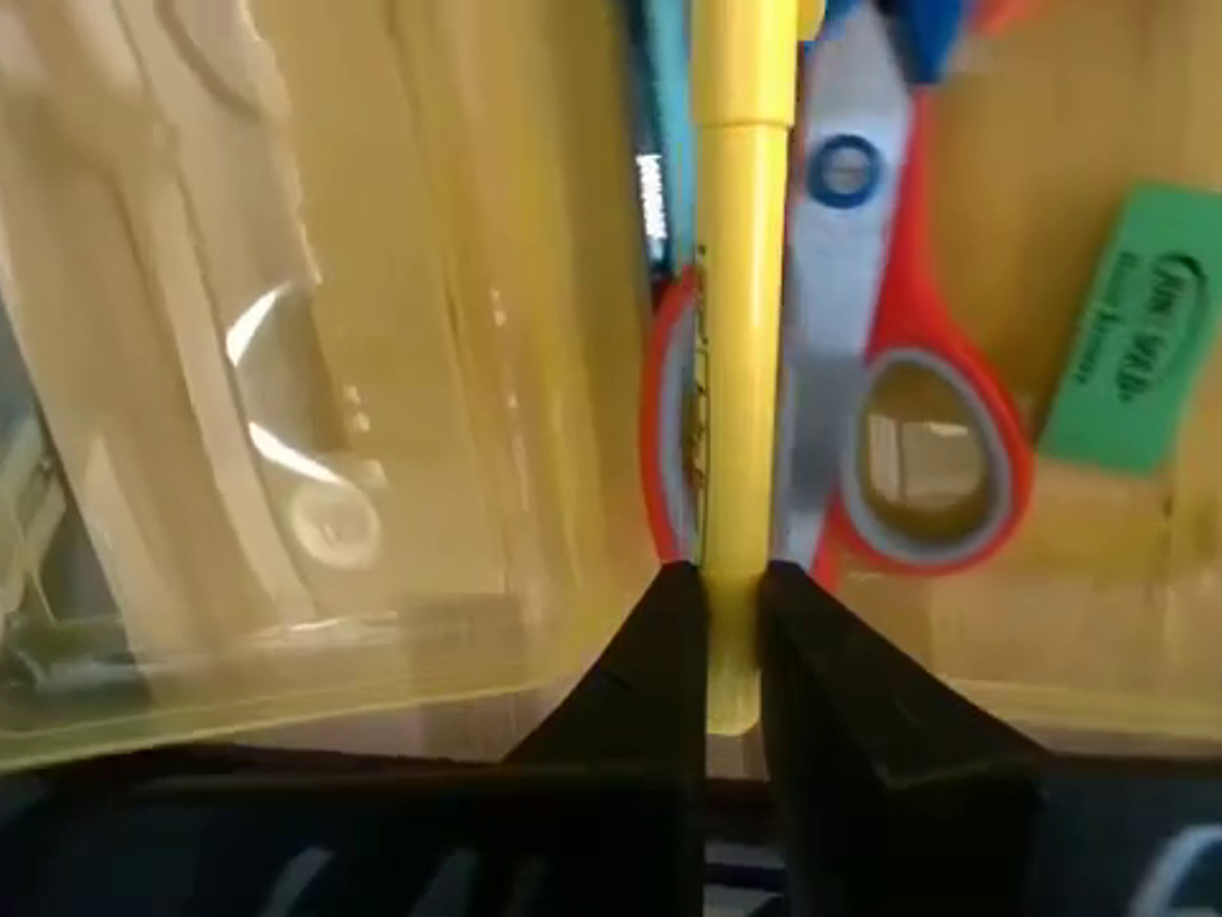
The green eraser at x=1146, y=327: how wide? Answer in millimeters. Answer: 20 mm
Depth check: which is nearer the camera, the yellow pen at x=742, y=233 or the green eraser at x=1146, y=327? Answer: The yellow pen, I think.
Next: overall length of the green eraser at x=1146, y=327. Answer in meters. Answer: Maybe 0.045 m.
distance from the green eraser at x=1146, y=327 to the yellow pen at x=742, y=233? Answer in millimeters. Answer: Best guess: 82 mm.
